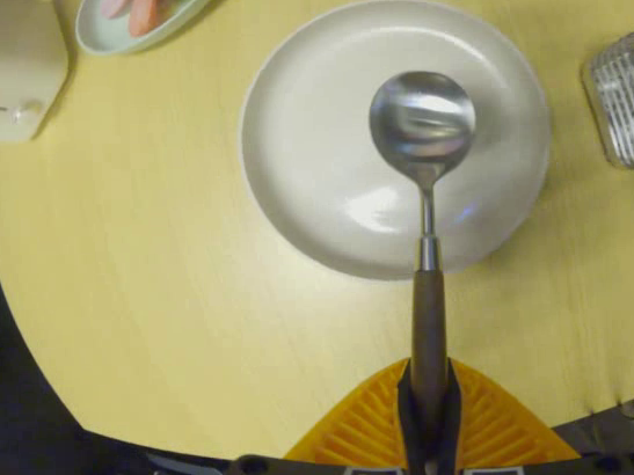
In this image, the depth of the white plate at 311,174 is roughly 26 cm.
In this image, the depth of pixel 209,209 is roughly 29 cm.
In this image, the depth of pixel 589,124 is roughly 21 cm.
